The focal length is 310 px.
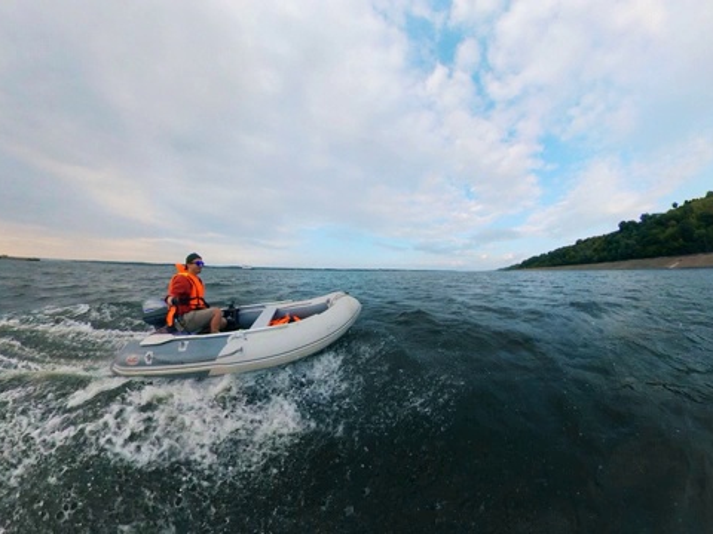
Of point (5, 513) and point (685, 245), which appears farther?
point (685, 245)

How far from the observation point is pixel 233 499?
11.0 ft

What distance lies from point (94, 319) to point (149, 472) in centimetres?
873

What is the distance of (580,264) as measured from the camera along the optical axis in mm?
68535

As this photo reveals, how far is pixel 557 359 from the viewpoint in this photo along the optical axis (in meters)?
5.64

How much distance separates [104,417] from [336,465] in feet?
11.4

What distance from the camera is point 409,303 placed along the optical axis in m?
12.9

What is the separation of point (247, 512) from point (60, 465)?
8.10ft

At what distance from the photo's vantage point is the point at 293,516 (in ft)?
10.1

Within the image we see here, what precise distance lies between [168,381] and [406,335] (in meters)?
4.89

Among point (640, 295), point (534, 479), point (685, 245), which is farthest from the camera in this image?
point (685, 245)

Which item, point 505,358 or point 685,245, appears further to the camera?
point 685,245

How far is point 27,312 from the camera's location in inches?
456

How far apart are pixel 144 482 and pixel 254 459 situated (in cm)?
108

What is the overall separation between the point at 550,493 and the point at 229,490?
10.9ft

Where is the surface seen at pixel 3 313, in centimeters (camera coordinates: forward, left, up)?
(1141, 1082, -150)

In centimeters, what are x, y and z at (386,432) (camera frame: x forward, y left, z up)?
(401, -45, -217)

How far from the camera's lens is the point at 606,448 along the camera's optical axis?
3276 millimetres

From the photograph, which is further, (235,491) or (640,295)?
(640,295)

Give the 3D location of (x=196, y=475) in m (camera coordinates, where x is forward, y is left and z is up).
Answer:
(3.72, 1.71, -2.33)

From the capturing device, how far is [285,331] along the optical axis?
21.2 ft

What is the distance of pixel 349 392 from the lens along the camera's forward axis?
16.8 feet

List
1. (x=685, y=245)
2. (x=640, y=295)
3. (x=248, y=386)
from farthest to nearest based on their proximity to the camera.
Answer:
1. (x=685, y=245)
2. (x=640, y=295)
3. (x=248, y=386)
